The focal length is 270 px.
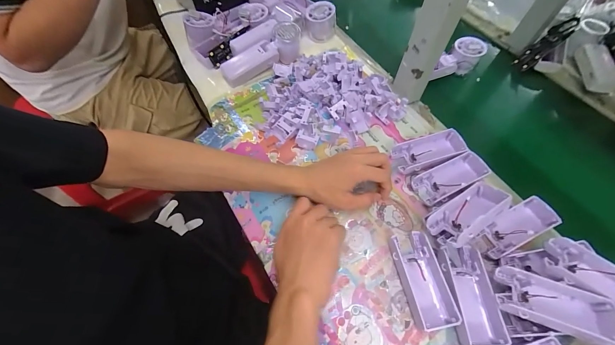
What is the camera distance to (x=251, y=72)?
50.5 cm

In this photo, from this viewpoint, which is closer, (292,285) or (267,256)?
(292,285)

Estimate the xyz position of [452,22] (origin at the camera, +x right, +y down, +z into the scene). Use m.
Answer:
(0.194, -0.201, 0.358)

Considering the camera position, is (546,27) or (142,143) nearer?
(142,143)

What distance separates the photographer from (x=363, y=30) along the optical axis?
2.563ft

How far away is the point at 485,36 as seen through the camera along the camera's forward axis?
0.64 metres

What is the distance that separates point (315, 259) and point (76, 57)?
76.0cm

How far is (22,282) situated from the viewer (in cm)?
24.4

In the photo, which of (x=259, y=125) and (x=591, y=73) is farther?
(x=591, y=73)

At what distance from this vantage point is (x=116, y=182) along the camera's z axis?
1.009 ft

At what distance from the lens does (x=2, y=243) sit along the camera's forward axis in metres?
0.24

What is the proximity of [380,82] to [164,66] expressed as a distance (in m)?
0.77

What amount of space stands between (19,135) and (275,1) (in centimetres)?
53.8

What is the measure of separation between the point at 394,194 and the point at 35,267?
416 mm

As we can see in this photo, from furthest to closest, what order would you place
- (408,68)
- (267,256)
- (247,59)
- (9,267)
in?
(247,59), (408,68), (267,256), (9,267)

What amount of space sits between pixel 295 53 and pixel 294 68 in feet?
0.17

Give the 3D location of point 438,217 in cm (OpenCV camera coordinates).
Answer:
(16.9, 5.8, 34.6)

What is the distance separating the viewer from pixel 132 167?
0.30 metres

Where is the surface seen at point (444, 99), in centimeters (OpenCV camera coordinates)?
(37.0, -19.8, 71.9)

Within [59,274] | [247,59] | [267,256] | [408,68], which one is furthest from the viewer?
[247,59]

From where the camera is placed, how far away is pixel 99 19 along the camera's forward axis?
24.73 inches

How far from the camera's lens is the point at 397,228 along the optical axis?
0.37m

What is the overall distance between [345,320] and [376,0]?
0.81 metres
